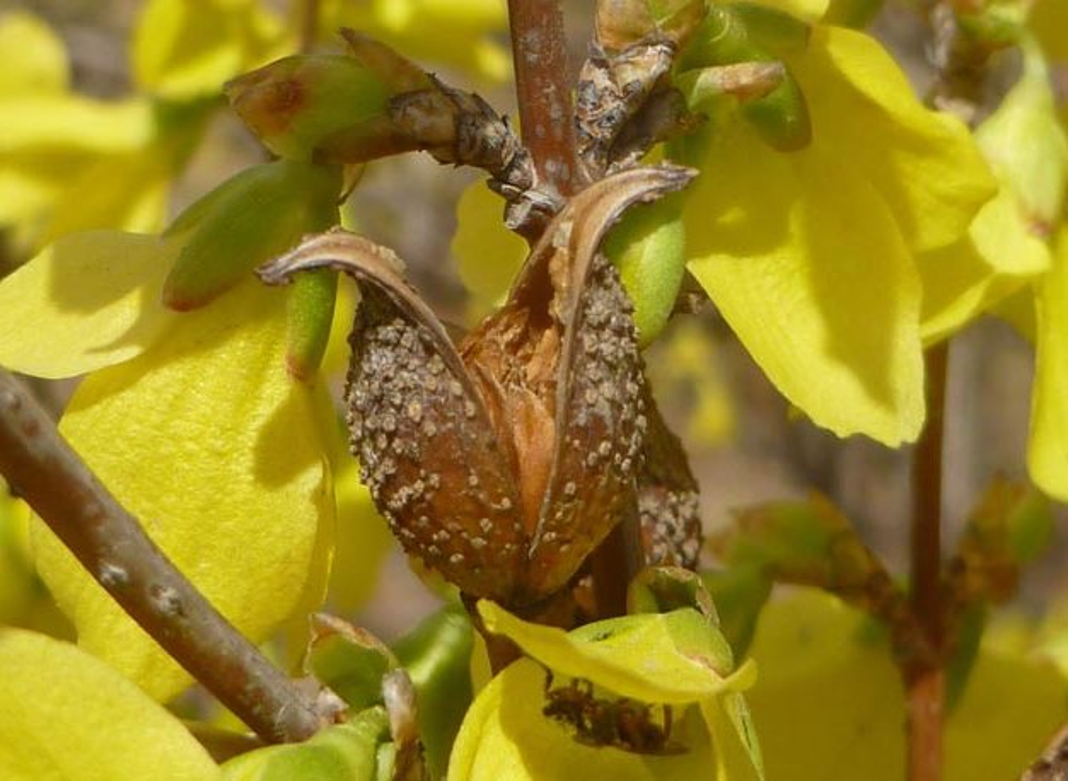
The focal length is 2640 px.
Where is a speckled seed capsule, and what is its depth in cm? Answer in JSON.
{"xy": [500, 401], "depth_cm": 7.8}
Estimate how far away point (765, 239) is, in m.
0.089
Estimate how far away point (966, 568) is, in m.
0.107
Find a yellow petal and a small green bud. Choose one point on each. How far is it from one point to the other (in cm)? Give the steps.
Yellow petal: pixel (205, 480), depth ≈ 8.6 cm
Small green bud: pixel (326, 104), depth ≈ 8.0 cm
Offset in the image plane ≈ 1.2 cm
Depth offset = 8.6 - 8.0 = 0.6 cm
Distance = sqrt(offset in the image plane^2 + depth offset^2) = sqrt(1.2^2 + 0.6^2) = 1.3 cm
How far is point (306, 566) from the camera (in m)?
0.085
